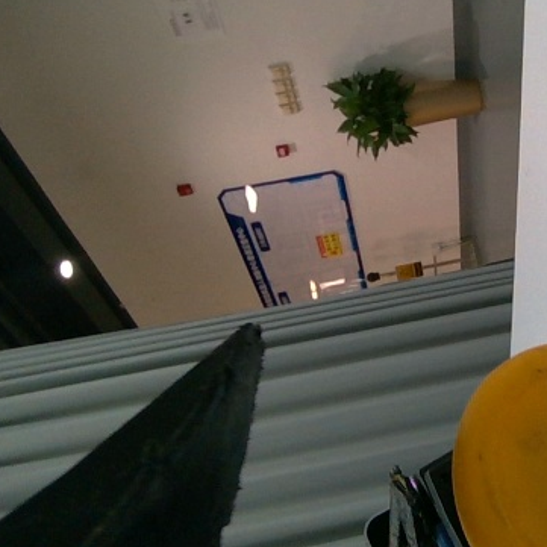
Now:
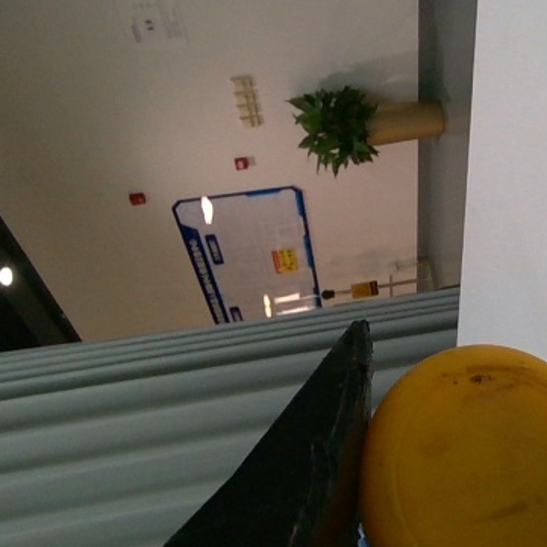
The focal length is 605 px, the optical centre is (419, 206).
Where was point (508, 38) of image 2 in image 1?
out of view
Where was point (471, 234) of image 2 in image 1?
[522, 200]
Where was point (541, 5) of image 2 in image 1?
out of view
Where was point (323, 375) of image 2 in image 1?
on the gripper
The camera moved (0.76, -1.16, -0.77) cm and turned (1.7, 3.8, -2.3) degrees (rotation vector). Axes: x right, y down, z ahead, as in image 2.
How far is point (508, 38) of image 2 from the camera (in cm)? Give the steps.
Match in image 1: out of view, so can't triangulate
Depth by eye ≈ 38.0 cm
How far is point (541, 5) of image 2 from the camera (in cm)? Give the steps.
Match in image 1: out of view, so can't triangulate
Depth by eye ≈ 32.3 cm
